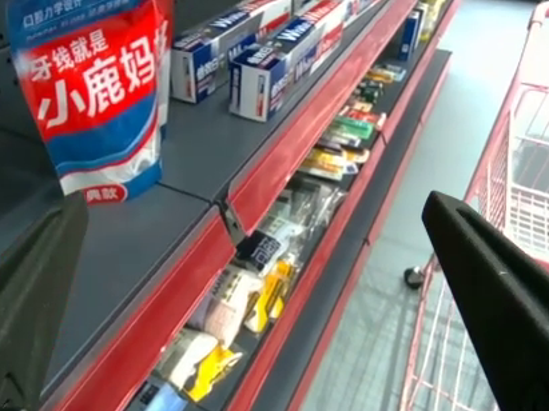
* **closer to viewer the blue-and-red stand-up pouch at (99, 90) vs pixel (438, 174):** The blue-and-red stand-up pouch at (99, 90)
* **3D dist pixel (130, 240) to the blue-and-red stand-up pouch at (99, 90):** 11 cm
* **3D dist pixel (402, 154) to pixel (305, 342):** 87 cm
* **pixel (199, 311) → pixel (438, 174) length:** 154 cm
